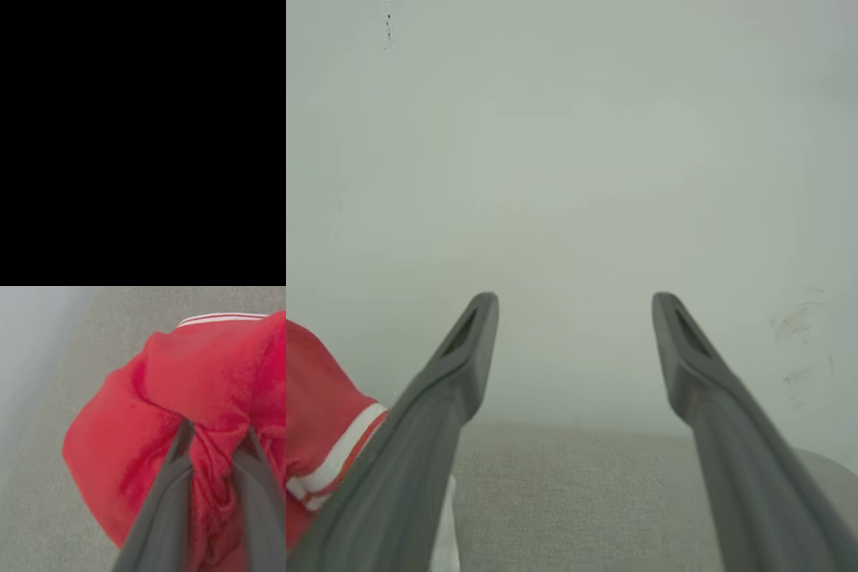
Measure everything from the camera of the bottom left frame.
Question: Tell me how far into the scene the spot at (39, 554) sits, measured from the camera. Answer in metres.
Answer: 0.352 m

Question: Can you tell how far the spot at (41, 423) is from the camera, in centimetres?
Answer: 40.4 cm

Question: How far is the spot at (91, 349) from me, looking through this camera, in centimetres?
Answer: 40.1 cm

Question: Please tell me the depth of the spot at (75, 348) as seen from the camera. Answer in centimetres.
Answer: 41.4 cm

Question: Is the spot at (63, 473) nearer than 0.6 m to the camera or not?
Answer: Yes

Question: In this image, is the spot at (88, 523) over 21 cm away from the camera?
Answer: Yes

